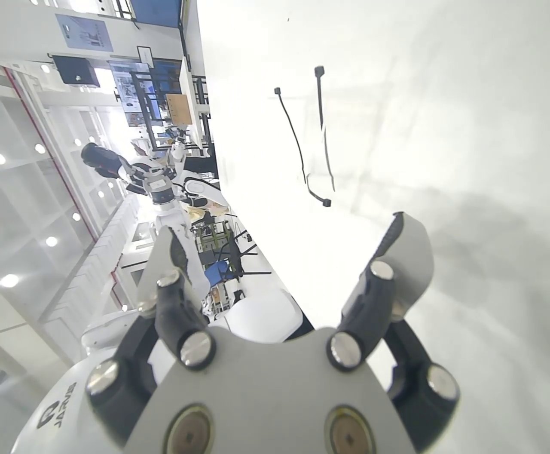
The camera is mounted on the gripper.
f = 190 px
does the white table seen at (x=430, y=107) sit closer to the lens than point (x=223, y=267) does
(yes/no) yes
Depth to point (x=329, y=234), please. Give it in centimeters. 20.7cm
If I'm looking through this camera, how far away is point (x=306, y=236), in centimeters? 25.7cm
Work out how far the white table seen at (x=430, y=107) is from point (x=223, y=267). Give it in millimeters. 2622mm
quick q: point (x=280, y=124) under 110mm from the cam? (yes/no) no
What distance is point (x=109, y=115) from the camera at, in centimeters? 404.1cm
